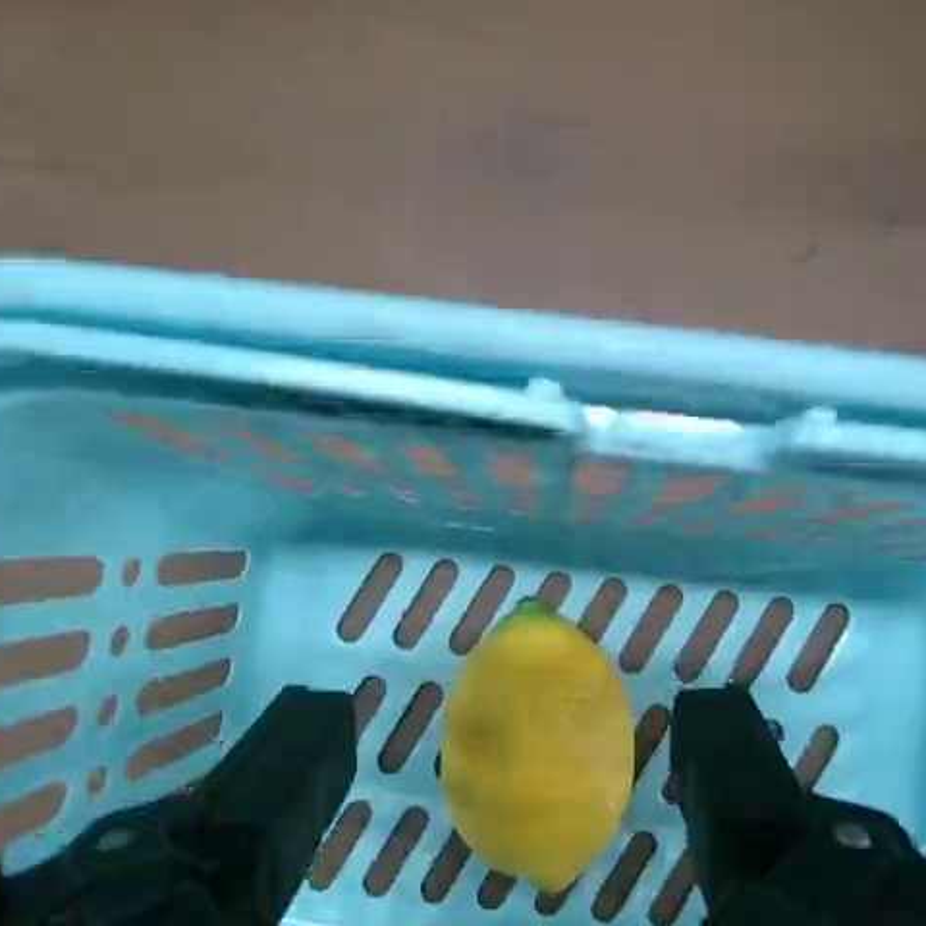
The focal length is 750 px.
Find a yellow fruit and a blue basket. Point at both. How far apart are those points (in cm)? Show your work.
Yellow fruit: pixel (535, 772), depth ≈ 22.8 cm
Blue basket: pixel (226, 490), depth ≈ 23.9 cm
Gap across the image ≈ 13.2 cm
Depth gap = 23.9 − 22.8 = 1.1 cm
Straight-line distance = √(gap across the image² + depth gap²) = √(13.2² + 1.1²) = 13.2 cm
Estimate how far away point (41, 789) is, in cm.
18.2
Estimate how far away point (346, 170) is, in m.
0.304
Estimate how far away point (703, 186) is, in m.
0.304
